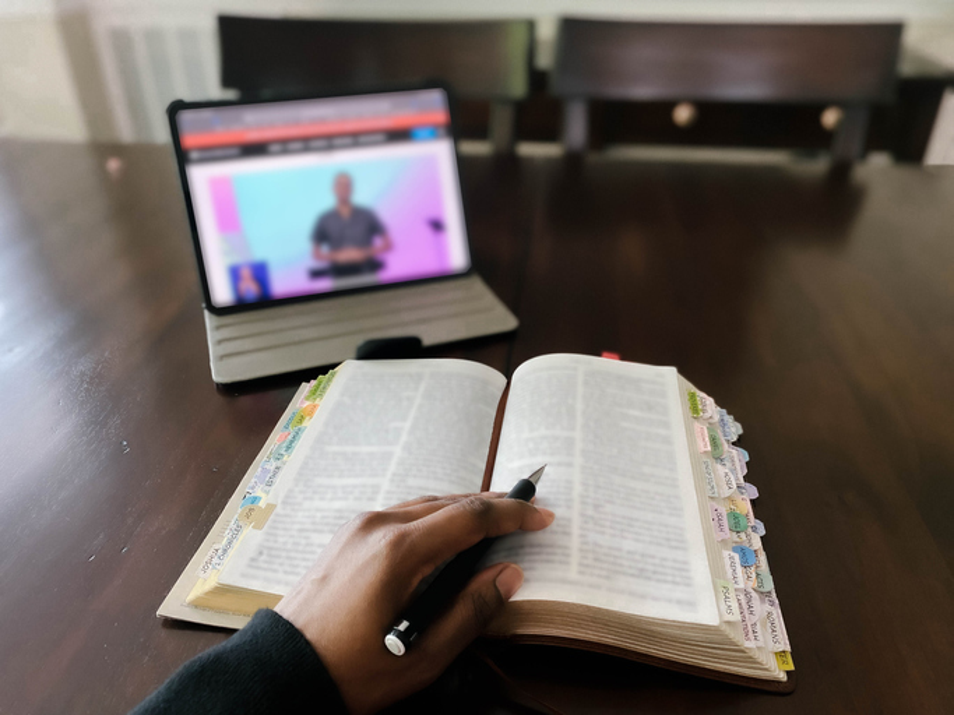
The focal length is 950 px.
If I'm looking through this camera, how far away is the bible page at [370, 458]? In cm, please. -> 62.3 cm
nearer the camera? the point at [803, 483] or the tablet at [320, 196] -> the point at [803, 483]
What is the distance between the wooden chair at [728, 69] and the black pen at [450, 580], measured point to point? In cm, please. -> 86.3 cm
